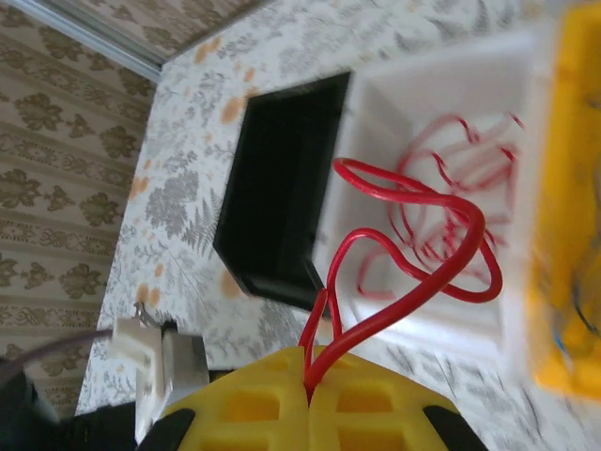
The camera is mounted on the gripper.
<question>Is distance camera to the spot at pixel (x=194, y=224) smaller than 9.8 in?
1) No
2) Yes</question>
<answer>1</answer>
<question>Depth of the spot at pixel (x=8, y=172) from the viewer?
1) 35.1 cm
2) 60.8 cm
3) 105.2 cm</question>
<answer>2</answer>
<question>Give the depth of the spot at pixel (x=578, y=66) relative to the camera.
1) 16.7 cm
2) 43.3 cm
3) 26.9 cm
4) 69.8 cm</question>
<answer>1</answer>
